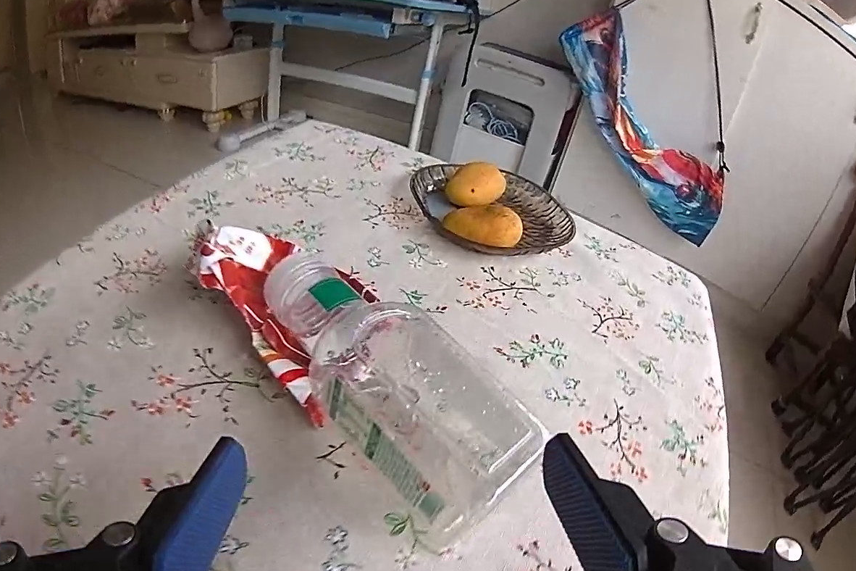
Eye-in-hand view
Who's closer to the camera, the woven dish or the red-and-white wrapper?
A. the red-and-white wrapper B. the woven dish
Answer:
A. the red-and-white wrapper
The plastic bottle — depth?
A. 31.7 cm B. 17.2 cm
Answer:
B. 17.2 cm
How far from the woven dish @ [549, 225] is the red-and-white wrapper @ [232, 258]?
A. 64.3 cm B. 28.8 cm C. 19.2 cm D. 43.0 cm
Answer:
B. 28.8 cm
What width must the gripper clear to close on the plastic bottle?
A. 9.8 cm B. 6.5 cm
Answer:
B. 6.5 cm
